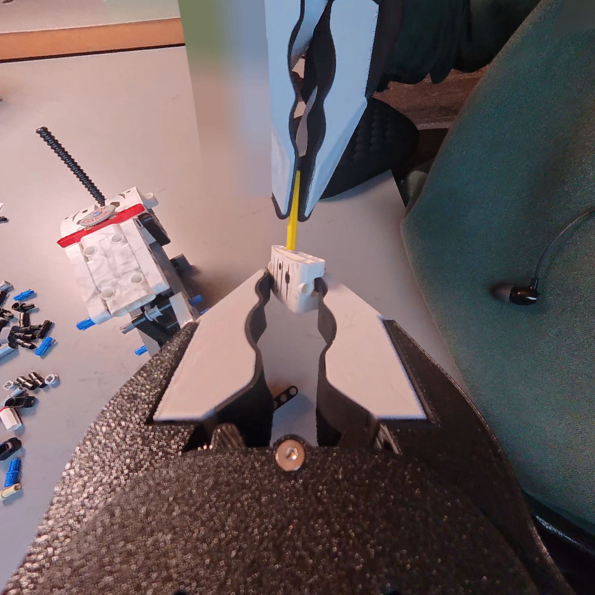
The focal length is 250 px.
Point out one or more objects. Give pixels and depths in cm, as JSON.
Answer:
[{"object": "grey worktop", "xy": [129, 112], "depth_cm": 36.4}, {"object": "white partly built model", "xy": [118, 257], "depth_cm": 14.3}, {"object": "small white perforated block", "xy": [298, 280], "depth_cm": 11.1}, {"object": "rod", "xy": [293, 216], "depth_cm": 12.7}]

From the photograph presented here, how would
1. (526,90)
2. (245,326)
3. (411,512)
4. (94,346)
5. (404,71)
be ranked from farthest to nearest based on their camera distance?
(404,71) → (94,346) → (526,90) → (245,326) → (411,512)

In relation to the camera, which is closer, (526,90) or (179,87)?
(526,90)

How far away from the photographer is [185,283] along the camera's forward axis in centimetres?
23.5

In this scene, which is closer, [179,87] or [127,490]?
[127,490]

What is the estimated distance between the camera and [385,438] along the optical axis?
0.203 feet

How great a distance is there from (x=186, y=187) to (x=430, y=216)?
26.1 cm

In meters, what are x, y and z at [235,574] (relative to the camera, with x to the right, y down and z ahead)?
(-0.009, 0.042, 0.038)

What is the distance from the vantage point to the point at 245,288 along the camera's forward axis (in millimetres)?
114

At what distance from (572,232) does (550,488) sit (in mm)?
146

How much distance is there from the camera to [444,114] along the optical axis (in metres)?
1.489

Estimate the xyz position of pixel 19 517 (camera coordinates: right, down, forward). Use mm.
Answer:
(-180, 142, 162)

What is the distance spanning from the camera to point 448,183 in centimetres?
19.1

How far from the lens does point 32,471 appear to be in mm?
172

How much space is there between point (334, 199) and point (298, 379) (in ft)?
0.635

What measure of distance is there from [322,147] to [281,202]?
31 mm

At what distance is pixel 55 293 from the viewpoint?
0.235m

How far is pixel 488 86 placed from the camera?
6.74 inches
